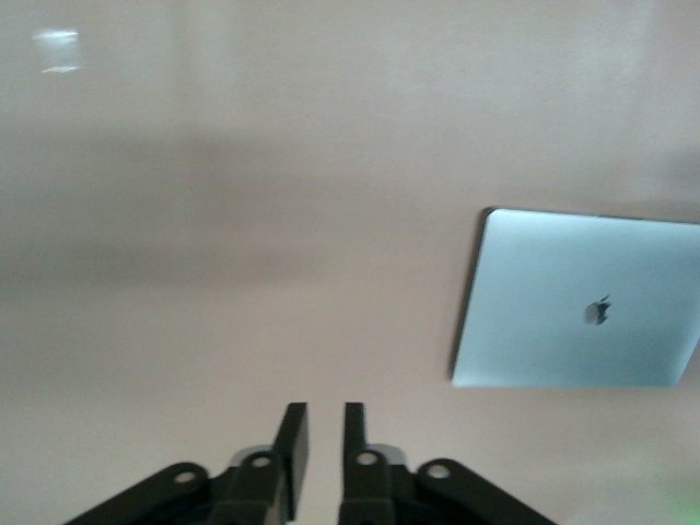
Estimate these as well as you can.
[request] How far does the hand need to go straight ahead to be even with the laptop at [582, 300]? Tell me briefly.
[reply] About 0.312 metres.
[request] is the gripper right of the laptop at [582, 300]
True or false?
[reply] false
